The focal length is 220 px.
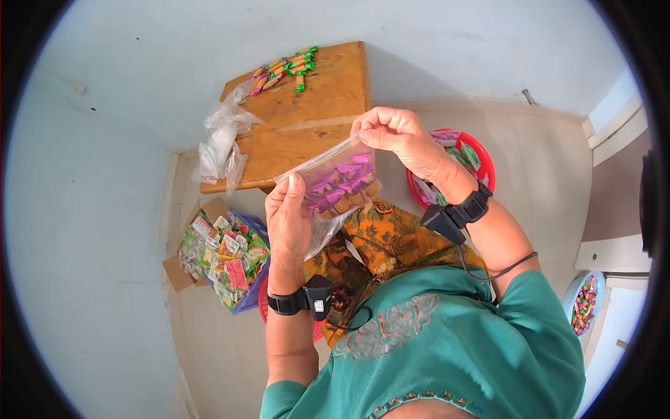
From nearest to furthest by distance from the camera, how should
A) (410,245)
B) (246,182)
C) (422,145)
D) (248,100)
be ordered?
1. (422,145)
2. (410,245)
3. (246,182)
4. (248,100)

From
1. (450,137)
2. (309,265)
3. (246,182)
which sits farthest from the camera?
(450,137)

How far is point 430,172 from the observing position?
10.06 inches

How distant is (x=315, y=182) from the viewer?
0.949 feet

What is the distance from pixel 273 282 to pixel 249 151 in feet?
1.48

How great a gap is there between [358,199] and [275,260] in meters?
0.16

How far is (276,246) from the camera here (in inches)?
10.52

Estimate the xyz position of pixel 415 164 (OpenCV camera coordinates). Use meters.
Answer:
(0.102, -0.049, 0.243)

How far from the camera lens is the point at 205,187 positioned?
2.092ft

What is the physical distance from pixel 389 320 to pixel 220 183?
598mm

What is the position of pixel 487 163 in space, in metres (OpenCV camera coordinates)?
(0.617, -0.160, 0.668)

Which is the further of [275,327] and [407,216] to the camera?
[407,216]

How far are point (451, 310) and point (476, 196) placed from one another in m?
0.15

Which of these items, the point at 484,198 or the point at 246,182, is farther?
the point at 246,182

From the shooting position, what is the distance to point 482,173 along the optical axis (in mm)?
685

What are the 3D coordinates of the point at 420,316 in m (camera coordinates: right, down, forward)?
(0.120, 0.150, 0.241)

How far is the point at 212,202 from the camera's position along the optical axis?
1.06 meters

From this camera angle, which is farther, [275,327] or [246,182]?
[246,182]

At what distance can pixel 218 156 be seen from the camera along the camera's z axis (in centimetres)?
59.7

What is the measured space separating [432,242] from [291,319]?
12.31 inches

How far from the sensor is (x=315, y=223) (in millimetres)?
481

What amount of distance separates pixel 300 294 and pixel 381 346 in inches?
5.62

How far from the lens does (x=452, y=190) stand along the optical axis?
255mm
